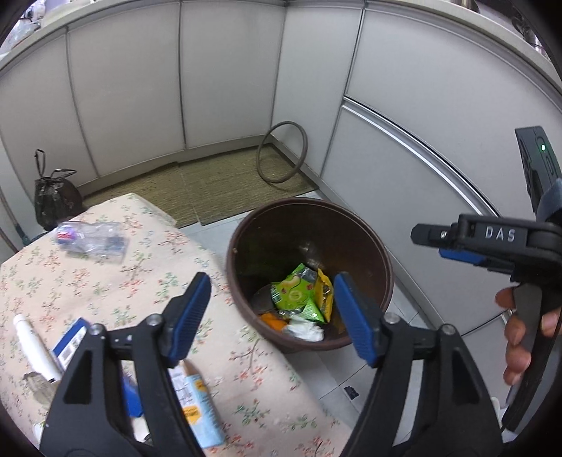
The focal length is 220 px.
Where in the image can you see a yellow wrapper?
(325,292)

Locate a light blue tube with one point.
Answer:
[200,404]

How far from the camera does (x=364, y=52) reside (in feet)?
1.32

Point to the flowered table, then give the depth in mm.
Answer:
[105, 288], 249 mm

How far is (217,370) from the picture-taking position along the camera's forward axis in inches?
8.27

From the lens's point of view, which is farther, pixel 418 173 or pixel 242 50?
pixel 242 50

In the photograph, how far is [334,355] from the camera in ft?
1.47

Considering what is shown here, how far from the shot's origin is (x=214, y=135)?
84.3cm

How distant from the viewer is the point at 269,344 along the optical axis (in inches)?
9.62

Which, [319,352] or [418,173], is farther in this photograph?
[319,352]

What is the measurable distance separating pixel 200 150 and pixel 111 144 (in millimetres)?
389

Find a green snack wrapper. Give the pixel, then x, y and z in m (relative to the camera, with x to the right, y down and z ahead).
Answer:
(295, 294), at (0.053, 0.162, 0.462)

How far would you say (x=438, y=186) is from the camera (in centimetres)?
37.8

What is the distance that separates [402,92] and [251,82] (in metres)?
0.59

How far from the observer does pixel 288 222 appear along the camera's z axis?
1.332ft

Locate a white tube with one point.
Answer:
(35, 348)

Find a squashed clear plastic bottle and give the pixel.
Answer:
[91,239]

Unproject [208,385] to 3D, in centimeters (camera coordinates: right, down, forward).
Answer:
(-7.6, 19.5, 19.5)

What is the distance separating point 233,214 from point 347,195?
1.263ft

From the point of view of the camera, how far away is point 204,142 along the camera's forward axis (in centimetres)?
84.5

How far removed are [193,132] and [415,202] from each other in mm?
813

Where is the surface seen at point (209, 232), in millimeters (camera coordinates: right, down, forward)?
(-197, 35, 664)

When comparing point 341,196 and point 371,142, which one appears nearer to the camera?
point 371,142
